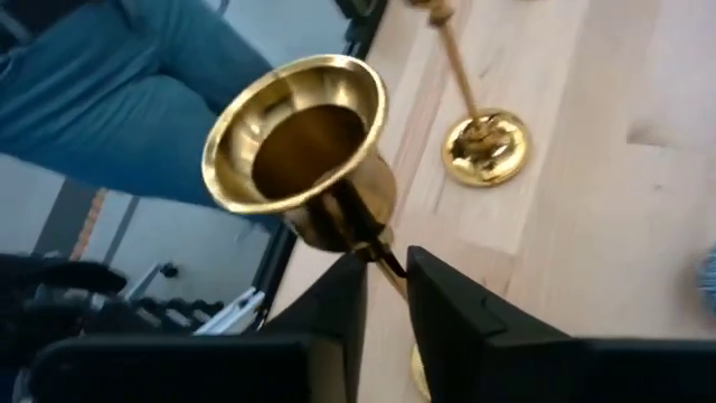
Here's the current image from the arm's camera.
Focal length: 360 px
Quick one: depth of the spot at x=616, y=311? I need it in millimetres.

221 millimetres

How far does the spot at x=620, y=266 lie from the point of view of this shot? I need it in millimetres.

227 millimetres

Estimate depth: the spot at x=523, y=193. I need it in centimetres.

26.6 centimetres

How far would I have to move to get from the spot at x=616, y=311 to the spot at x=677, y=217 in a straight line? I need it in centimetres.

6.9 centimetres

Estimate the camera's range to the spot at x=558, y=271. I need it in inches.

9.5 inches

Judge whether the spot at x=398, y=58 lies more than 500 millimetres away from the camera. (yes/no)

no

